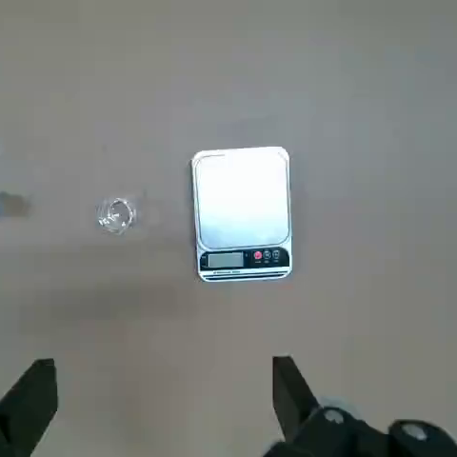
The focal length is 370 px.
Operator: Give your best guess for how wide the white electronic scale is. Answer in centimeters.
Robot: 14.8cm.
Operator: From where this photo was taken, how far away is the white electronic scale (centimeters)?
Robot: 56.1cm.
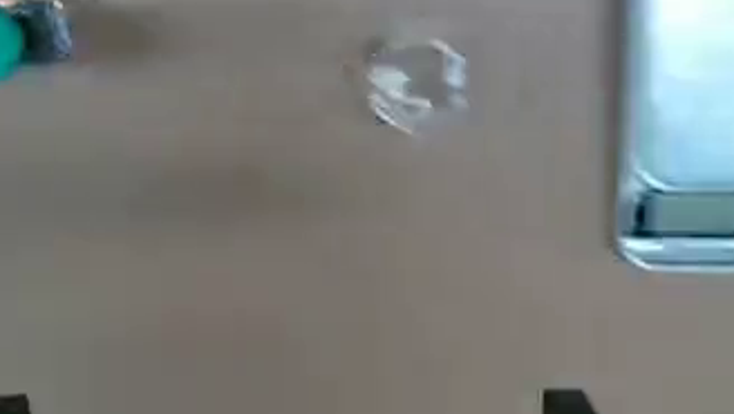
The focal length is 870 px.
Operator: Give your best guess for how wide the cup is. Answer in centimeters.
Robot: 5.9cm.
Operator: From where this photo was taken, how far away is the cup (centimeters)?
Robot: 50.2cm.
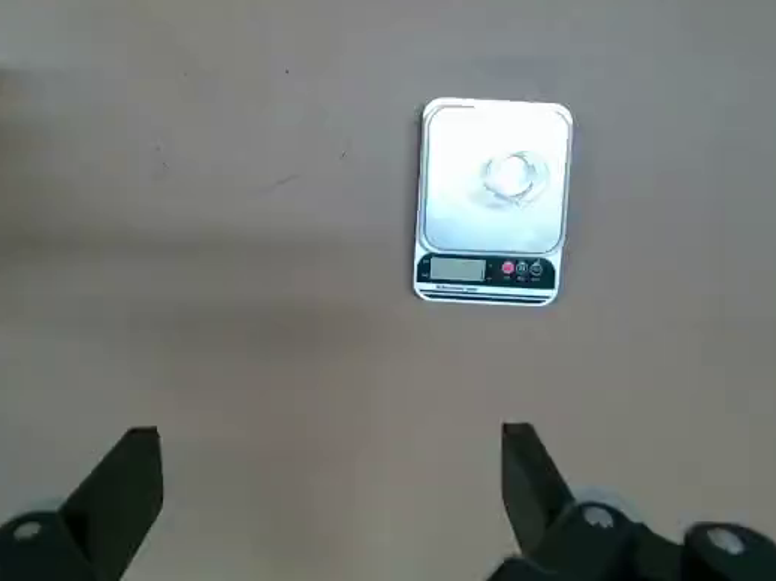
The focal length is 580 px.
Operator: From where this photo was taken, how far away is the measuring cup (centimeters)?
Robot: 56.4cm.
